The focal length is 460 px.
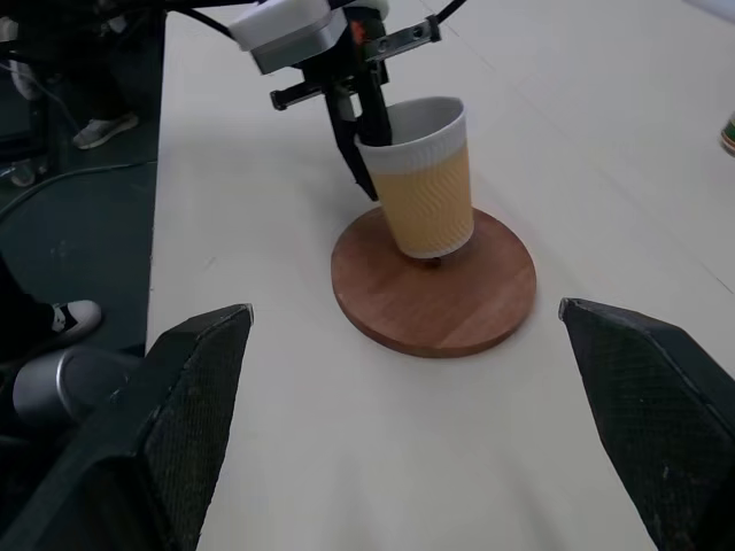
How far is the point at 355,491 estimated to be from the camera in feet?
0.759

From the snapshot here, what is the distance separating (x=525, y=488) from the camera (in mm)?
229

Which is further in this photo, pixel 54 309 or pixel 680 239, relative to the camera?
pixel 54 309

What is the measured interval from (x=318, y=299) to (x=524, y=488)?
0.167 m

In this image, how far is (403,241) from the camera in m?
0.302

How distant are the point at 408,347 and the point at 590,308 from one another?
189mm

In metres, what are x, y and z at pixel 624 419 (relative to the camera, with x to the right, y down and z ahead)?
(0.046, 0.025, 0.079)

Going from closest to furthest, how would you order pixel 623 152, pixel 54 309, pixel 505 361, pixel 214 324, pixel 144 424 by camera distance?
pixel 144 424 → pixel 214 324 → pixel 505 361 → pixel 623 152 → pixel 54 309

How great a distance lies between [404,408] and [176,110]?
416 mm

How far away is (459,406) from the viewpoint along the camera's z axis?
0.259m

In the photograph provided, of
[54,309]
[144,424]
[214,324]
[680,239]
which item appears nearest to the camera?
[144,424]

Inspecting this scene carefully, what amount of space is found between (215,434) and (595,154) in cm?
45.0

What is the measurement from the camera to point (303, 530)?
21.9 cm

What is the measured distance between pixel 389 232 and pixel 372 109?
0.099m

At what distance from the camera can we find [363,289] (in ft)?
0.999

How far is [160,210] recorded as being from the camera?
38.2cm

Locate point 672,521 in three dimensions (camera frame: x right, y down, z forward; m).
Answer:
(0.046, 0.036, 0.066)

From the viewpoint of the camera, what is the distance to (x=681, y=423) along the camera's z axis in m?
0.065

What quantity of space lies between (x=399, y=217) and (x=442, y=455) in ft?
0.465

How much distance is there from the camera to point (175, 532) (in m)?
0.063

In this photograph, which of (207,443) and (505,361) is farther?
(505,361)

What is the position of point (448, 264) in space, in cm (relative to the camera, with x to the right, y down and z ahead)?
(6.1, -0.8, 31.8)
